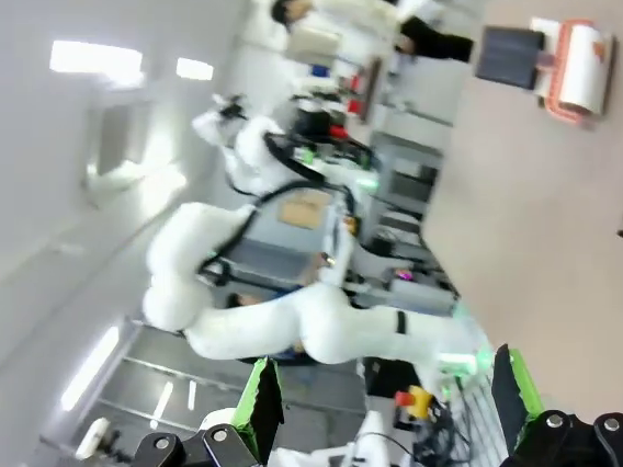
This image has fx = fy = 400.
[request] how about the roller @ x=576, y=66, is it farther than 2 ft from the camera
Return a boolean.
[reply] False
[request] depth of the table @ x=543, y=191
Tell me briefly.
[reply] 1.6 ft or so.
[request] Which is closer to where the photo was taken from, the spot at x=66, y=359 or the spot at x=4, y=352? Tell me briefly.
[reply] Pretty sure it's the spot at x=4, y=352.
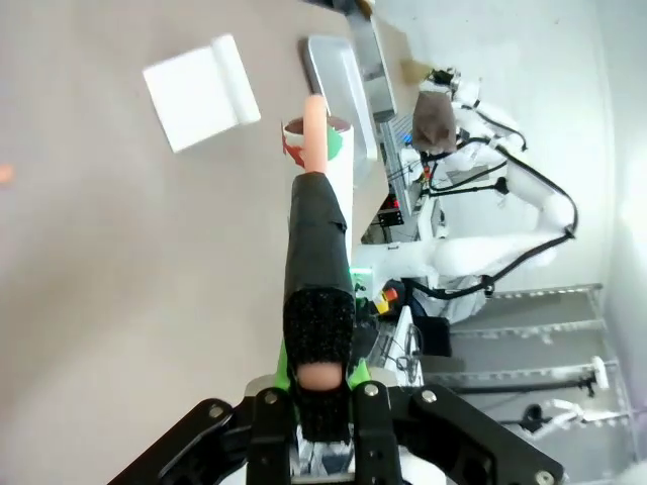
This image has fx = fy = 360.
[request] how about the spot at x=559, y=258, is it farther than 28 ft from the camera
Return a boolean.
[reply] False
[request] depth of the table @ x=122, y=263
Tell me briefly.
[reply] 1.0 ft or so.
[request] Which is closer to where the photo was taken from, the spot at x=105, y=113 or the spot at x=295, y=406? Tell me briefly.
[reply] Pretty sure it's the spot at x=295, y=406.
